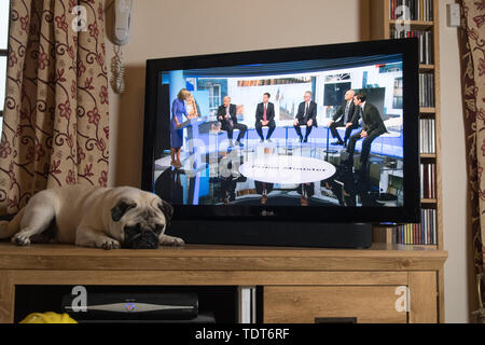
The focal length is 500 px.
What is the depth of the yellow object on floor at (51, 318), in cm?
73.1
